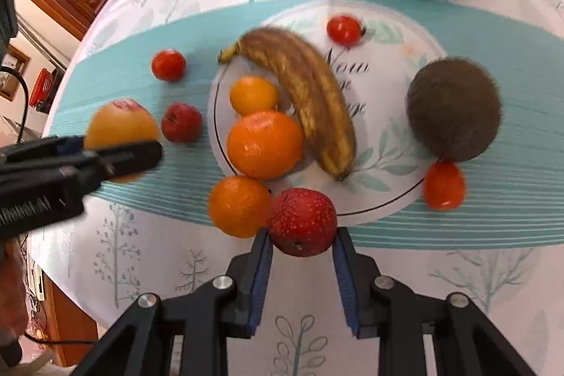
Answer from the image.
Q: Which of the rough red fruit located at x=303, y=221 and the brown banana is at the front, depth-wise?
A: rough red fruit
Q: Before the grasp: does the rough red fruit located at x=303, y=221 fit within a 7 centimeters grip aperture? True or false?
A: true
Q: Given the white disc and the brown round fruit located at x=455, y=109, return the one closer to the camera.
A: brown round fruit
Q: Tell me: the orange or the cherry tomato, which is nearer the camera?
A: orange
